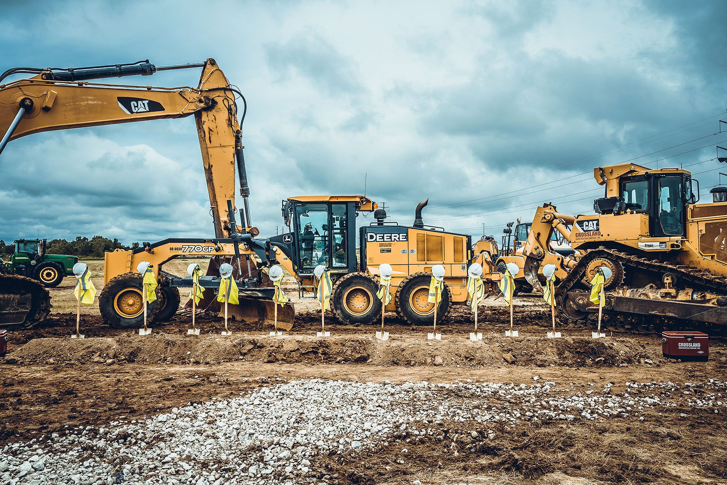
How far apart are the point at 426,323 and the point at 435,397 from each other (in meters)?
6.62

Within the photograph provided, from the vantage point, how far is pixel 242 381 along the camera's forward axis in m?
8.34

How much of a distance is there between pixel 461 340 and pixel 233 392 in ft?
17.6

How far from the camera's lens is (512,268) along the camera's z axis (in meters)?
12.2

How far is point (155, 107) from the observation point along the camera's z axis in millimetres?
13734

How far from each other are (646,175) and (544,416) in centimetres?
1024

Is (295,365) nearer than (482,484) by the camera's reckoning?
No

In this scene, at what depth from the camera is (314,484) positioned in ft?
15.5

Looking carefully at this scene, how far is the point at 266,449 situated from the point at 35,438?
2788 millimetres

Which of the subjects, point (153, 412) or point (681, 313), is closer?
point (153, 412)

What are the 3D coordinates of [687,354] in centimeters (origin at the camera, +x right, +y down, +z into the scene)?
(683, 235, 1012)

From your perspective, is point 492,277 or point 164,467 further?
point 492,277

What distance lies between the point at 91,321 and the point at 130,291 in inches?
102

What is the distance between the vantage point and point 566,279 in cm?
1449

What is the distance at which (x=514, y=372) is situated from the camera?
365 inches

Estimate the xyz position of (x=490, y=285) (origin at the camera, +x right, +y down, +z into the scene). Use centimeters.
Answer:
(502, 168, 1900)

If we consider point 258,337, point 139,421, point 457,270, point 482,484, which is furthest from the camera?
point 457,270

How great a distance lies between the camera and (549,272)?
12328 millimetres

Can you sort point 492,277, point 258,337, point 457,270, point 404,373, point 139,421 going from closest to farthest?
1. point 139,421
2. point 404,373
3. point 258,337
4. point 457,270
5. point 492,277

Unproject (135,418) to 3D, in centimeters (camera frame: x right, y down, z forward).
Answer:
(-302, 232, 635)

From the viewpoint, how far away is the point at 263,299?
44.4ft

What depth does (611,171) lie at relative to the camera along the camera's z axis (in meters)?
14.8

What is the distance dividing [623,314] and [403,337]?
6.68 metres
